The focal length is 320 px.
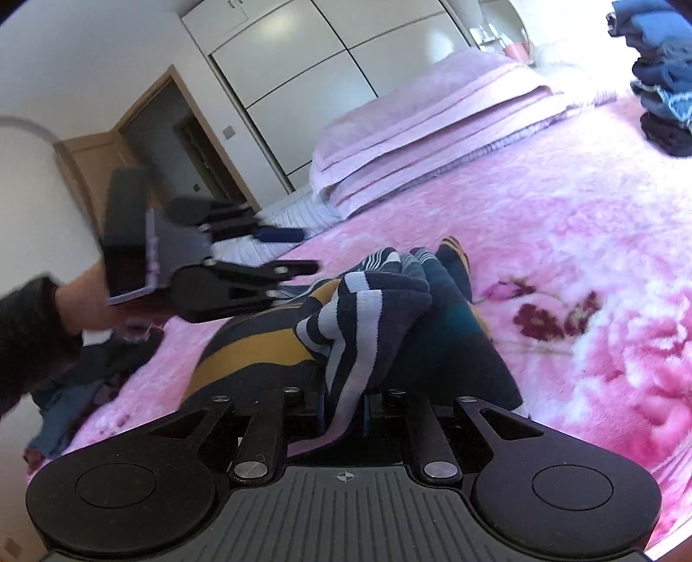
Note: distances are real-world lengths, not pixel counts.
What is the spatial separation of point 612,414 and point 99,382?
1.022 m

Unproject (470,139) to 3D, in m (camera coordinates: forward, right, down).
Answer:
(0.643, 0.283, -0.367)

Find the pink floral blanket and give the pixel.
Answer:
(584, 242)

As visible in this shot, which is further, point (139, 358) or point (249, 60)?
point (249, 60)

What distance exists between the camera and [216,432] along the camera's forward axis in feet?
0.225

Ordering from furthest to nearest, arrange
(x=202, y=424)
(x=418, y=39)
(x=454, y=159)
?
1. (x=418, y=39)
2. (x=454, y=159)
3. (x=202, y=424)

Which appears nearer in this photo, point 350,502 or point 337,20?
point 350,502

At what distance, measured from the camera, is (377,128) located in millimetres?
746

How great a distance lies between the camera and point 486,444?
62mm

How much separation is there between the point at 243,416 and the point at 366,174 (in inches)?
29.92

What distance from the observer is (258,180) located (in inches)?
87.14

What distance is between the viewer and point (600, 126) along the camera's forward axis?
0.522m

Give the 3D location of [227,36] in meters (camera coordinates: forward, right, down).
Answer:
(1.696, -0.911, -1.973)

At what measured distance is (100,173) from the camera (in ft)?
5.625

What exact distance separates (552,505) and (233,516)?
0.056 m

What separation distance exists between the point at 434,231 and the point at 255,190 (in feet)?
6.770

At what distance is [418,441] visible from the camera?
6.6 centimetres

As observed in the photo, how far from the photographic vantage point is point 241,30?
1671mm
